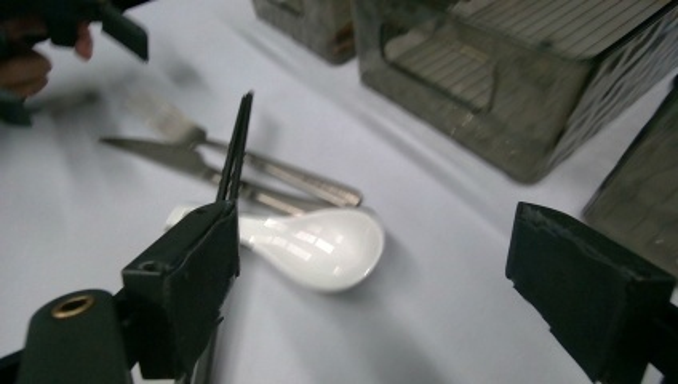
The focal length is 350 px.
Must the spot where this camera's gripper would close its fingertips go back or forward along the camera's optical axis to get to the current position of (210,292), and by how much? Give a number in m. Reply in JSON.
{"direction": "back", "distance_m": 0.036}

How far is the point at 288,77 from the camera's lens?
28.9 centimetres

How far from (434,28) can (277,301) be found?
158mm

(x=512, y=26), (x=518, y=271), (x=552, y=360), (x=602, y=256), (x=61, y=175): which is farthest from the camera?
(x=512, y=26)

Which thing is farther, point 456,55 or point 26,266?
point 456,55

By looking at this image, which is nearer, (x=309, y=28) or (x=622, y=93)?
(x=622, y=93)

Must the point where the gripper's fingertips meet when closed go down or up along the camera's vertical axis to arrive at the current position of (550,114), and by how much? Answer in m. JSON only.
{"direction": "up", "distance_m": 0.041}

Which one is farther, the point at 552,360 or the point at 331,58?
the point at 331,58

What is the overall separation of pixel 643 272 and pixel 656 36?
5.92 inches

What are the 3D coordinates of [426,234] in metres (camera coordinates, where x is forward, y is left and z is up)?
(0.179, -0.045, -0.022)

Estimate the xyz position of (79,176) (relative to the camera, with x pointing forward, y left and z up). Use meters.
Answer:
(0.248, 0.187, 0.011)

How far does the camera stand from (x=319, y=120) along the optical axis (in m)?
0.248

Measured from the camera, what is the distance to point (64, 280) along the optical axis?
0.637 ft

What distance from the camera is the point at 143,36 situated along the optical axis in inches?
9.88

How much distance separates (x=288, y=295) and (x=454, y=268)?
81 millimetres

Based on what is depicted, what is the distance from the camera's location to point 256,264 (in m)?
0.183

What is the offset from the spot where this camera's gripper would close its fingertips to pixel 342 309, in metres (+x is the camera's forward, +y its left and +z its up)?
(0.049, 0.007, -0.048)

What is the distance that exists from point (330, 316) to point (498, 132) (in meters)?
0.126

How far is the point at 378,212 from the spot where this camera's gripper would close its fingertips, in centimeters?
8.0

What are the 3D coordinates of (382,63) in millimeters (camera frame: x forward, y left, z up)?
(229, -29, 85)

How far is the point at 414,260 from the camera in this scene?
6.73 inches

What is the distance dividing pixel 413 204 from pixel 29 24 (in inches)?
11.61

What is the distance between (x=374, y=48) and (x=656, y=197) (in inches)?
6.57

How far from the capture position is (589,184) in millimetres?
183

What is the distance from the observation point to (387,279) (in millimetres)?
167

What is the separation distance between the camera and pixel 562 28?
275 mm

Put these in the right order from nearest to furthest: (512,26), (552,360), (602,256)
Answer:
(602,256)
(552,360)
(512,26)
